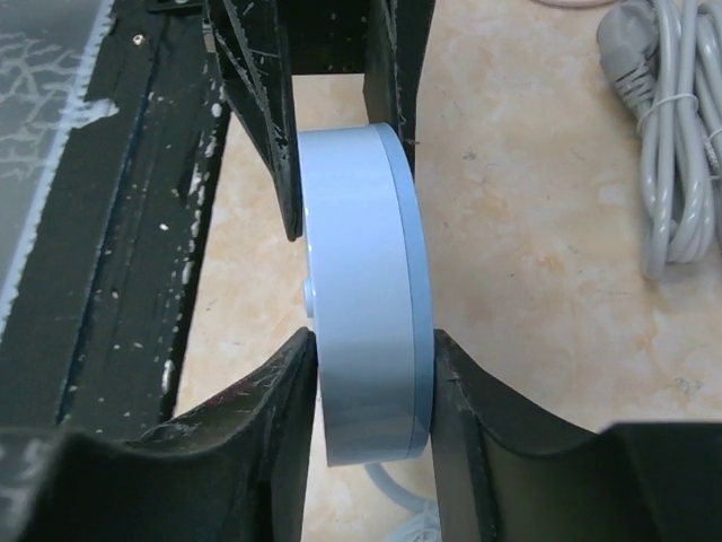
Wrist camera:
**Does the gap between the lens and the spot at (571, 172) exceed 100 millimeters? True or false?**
true

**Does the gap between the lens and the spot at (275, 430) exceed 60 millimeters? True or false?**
true

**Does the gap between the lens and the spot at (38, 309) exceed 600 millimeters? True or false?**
false

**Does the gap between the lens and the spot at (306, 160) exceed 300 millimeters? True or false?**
false

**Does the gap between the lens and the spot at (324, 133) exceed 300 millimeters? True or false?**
false

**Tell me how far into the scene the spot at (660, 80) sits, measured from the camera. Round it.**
approximately 25 centimeters

